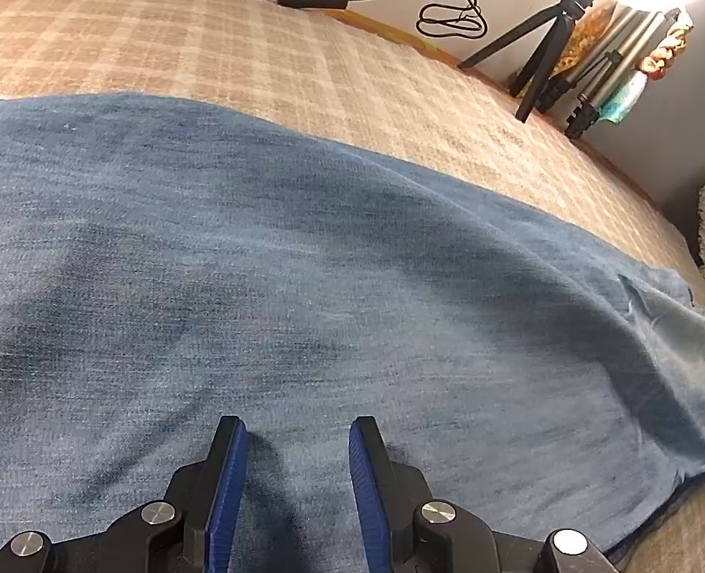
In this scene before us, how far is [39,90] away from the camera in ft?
0.51

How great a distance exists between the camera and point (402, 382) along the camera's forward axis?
14.3cm

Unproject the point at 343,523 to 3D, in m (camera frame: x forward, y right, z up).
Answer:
(0.106, -0.001, -0.062)

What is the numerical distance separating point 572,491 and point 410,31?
453 mm

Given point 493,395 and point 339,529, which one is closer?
point 339,529

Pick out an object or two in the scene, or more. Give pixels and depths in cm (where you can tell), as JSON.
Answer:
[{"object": "plaid bed cover", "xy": [198, 31], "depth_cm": 24.3}, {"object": "cable", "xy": [450, 10]}]

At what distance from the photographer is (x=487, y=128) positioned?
36.8 cm

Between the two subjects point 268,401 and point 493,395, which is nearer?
point 268,401

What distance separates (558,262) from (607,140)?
534 millimetres

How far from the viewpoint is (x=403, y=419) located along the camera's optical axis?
135 millimetres

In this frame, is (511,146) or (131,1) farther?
(511,146)

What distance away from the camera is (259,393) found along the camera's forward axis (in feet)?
0.39

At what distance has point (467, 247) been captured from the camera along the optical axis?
183 mm

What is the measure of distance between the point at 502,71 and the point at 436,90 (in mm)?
188

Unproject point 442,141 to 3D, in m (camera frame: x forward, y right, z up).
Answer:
(0.296, 0.064, 0.101)

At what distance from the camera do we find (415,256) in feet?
0.57

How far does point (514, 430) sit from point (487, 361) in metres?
0.03

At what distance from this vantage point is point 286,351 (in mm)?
129
